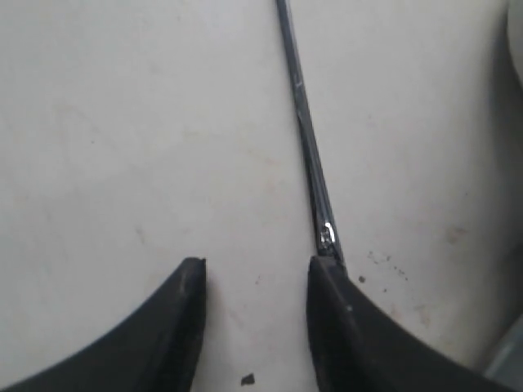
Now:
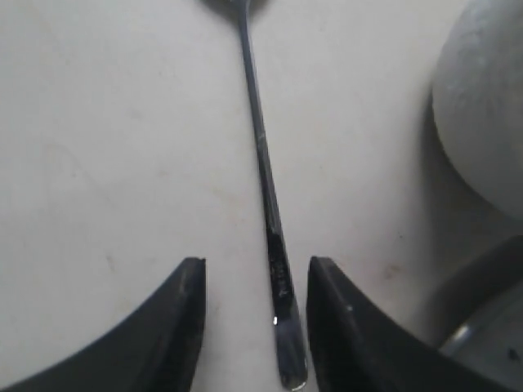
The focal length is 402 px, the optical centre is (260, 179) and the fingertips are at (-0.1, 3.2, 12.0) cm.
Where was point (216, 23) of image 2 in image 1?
out of view
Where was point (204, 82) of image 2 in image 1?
[231, 26]
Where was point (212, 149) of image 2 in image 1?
[243, 103]
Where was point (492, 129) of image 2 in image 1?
out of view
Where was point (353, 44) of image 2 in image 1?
out of view
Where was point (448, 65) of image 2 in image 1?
out of view
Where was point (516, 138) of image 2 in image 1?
out of view
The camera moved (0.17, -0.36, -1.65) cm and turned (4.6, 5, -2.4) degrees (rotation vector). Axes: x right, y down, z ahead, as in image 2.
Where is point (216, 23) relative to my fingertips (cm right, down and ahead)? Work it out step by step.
In image 1: out of view, so can't triangulate
Estimated depth: about 14.5 cm
Right of the camera = (x - centre x) * depth / focal length = (216 - 260) * 14.5 / 402 = -1.6 cm
Down from the camera = (y - centre y) * depth / focal length = (23 - 179) * 14.5 / 402 = -5.6 cm
From the fingertips = (right, down, depth) - fingertips = (-1.6, -5.6, 14.5) - (-0.1, 3.2, 12.0) = (-1.5, -8.8, 2.5) cm
Between the fingers? no
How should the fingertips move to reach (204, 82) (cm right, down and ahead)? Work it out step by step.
In image 1: (231, 26)
Lens distortion: small
Corrected for the turn = (231, 26) rotated by (-4.6, -5, 2.4) degrees = (202, 59)
Disparity in y = 59 - 82 = -23 px
Pixels from centre = 59 - 179 = -120 px
Depth = (focal length * move down - pixels from centre * move ahead) / disparity = (402 * (-0.36) - (-120) * (-1.65)) / (-23) = (-144.72 - 198) / (-23) = -342.72 / (-23) = 14.9 cm
Right of the camera = (x - centre x) * depth / focal length = (204 - 260) * 14.9 / 402 = -2.1 cm
Down from the camera = (y - centre y) * depth / focal length = (82 - 179) * 14.9 / 402 = -3.6 cm
From the fingertips = (right, down, depth) - fingertips = (-2.1, -3.6, 14.9) - (-0.1, 3.2, 12.0) = (-2.0, -6.8, 2.9) cm
Between the fingers? no
